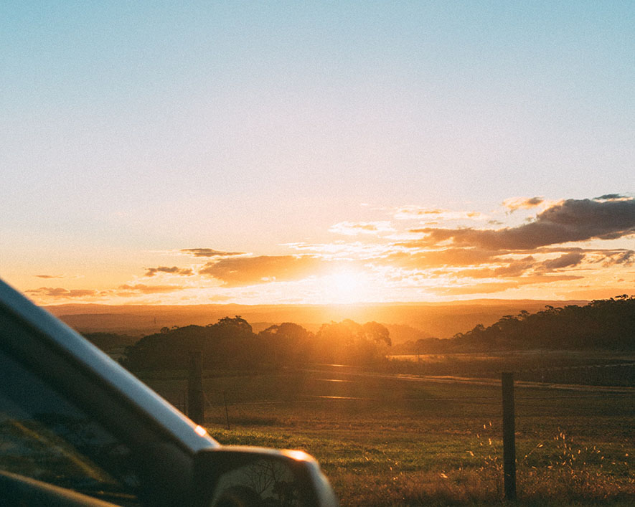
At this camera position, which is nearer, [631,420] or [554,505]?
[554,505]

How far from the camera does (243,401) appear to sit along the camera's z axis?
4888 centimetres

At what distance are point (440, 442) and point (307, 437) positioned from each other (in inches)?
163

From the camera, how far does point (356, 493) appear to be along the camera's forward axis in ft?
25.7

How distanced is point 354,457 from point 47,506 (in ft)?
40.3

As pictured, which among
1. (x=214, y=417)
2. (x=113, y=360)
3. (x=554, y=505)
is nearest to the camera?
(x=113, y=360)

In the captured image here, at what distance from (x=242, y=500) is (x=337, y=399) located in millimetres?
50465

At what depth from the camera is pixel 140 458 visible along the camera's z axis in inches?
42.9

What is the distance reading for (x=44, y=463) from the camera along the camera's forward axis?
111 cm

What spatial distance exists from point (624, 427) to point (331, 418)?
1442 centimetres

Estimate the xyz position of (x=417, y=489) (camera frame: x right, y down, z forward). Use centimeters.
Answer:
(130, 305, 769)

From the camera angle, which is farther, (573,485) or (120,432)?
(573,485)

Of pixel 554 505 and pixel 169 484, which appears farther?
pixel 554 505

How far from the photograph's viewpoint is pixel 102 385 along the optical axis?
1062 millimetres

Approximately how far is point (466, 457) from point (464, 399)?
3551 cm

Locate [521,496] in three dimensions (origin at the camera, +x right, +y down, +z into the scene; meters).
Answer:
(2.63, 3.13, 7.66)

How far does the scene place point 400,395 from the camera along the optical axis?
53969mm

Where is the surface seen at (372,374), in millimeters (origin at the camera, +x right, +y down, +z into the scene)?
(7231, 16079, 78875)

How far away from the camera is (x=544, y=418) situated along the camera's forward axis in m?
32.8

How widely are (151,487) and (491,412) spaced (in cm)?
3925

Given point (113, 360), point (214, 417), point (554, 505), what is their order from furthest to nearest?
point (214, 417), point (554, 505), point (113, 360)

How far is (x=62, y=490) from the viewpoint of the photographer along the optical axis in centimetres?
105

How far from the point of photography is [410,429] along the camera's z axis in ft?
82.1
